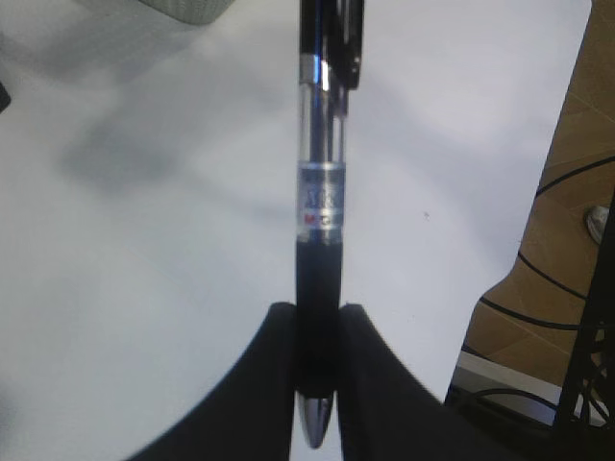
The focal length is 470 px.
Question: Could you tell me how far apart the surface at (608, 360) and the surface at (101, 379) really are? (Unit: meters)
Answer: 0.484 meters

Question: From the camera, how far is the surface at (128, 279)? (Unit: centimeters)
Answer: Looks like 34.9 centimeters.

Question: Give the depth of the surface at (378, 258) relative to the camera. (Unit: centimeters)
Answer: Its depth is about 41.1 centimeters.

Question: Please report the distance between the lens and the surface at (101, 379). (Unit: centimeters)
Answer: Looks like 32.6 centimeters.

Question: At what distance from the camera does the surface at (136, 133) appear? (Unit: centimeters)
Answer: 38.3 centimeters or so.

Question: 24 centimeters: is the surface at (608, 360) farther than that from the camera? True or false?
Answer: True.

